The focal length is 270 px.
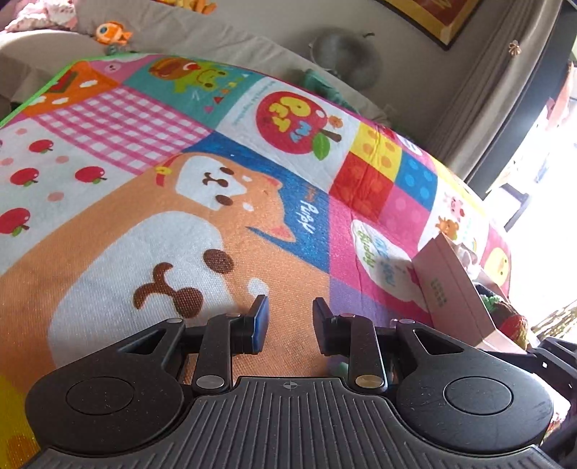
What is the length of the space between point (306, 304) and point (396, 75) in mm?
1304

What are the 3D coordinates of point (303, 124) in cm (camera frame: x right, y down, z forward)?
(2.3, -18.7, 41.7)

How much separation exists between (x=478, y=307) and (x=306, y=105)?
0.404m

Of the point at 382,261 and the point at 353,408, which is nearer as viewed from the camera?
the point at 353,408

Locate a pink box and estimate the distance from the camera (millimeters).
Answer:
(454,284), 284 millimeters

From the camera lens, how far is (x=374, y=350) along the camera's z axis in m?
0.075

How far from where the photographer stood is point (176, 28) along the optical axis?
0.855 m

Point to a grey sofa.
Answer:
(224,32)

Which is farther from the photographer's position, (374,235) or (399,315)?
(374,235)

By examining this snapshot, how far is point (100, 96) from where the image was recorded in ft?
0.970

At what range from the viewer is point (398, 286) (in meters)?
0.308

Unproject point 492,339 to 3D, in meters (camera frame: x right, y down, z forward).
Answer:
(0.208, 0.104, 0.204)

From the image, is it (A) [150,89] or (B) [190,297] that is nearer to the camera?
(B) [190,297]

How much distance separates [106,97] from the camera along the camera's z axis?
30.3 cm

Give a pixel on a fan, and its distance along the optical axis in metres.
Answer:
(346, 58), 0.994 metres

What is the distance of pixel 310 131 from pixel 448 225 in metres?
0.333

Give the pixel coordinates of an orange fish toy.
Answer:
(111, 32)

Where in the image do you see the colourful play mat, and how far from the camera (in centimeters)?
[151,180], 21.9 centimeters

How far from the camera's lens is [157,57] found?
1.253ft

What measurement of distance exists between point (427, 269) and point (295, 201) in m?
0.211

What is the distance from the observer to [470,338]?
221 millimetres

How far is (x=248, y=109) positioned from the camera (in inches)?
15.56
